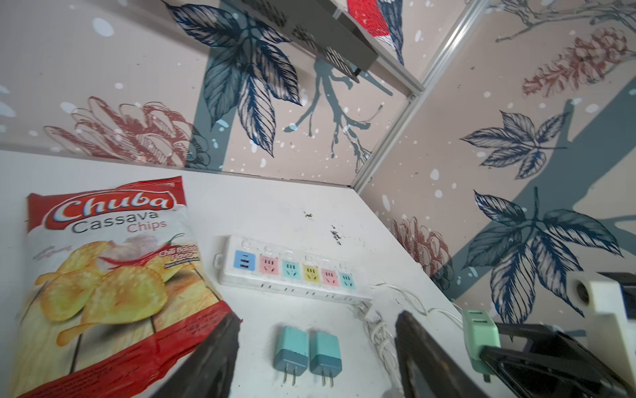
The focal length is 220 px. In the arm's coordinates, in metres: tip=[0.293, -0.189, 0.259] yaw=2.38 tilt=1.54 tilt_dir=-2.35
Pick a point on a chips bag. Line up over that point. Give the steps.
Chips bag: at (122, 307)
Going straight down, the gripper lands: below the image
Offset right in the image: about -0.124 m
Offset up in the image: about 0.098 m
Image right, in the arm's axes = (cos(yaw), sin(yaw)) = (cos(2.38), sin(2.38)) = (-0.724, 0.690)
Image up, in the arm's axes = (-sin(yaw), cos(yaw)) = (-0.690, -0.724)
Move = offset right * image right + offset up * image up = -0.124 * (-0.724, 0.690) + 0.098 * (-0.690, -0.724) = (0.022, -0.157) m
Goal = tip + move = (0.293, -0.189) + (0.022, -0.157) = (0.315, -0.346) m
Length of the move = sqrt(0.022^2 + (-0.157)^2) = 0.159 m
Lined up already (within 0.02 m)? 0.159 >= 0.02, so no
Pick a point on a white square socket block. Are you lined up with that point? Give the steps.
White square socket block: at (261, 266)
Going straight down, the gripper lands: below the image
Offset right in the image: about 0.010 m
Offset up in the image: about 0.220 m
Image right, in the arm's axes = (cos(yaw), sin(yaw)) = (cos(2.38), sin(2.38)) = (-0.724, 0.690)
Image up, in the arm's axes = (-sin(yaw), cos(yaw)) = (-0.690, -0.724)
Move = offset right * image right + offset up * image up = 0.010 * (-0.724, 0.690) + 0.220 * (-0.690, -0.724) = (-0.159, -0.152) m
Goal = tip + move = (0.293, -0.189) + (-0.159, -0.152) = (0.134, -0.341) m
Length of the move = sqrt((-0.159)^2 + (-0.152)^2) = 0.220 m
Lined up (within 0.02 m)? 0.220 >= 0.02, so no
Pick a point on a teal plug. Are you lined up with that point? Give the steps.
Teal plug: at (292, 343)
Going straight down, the gripper lands: below the image
Offset right in the image: about 0.080 m
Offset up in the image: about 0.122 m
Image right, in the arm's axes = (cos(yaw), sin(yaw)) = (cos(2.38), sin(2.38)) = (-0.724, 0.690)
Image up, in the arm's axes = (-sin(yaw), cos(yaw)) = (-0.690, -0.724)
Move = offset right * image right + offset up * image up = 0.080 * (-0.724, 0.690) + 0.122 * (-0.690, -0.724) = (-0.142, -0.033) m
Goal = tip + move = (0.293, -0.189) + (-0.142, -0.033) = (0.151, -0.222) m
Length of the move = sqrt((-0.142)^2 + (-0.033)^2) = 0.146 m
Lined up (within 0.02 m)? 0.146 >= 0.02, so no
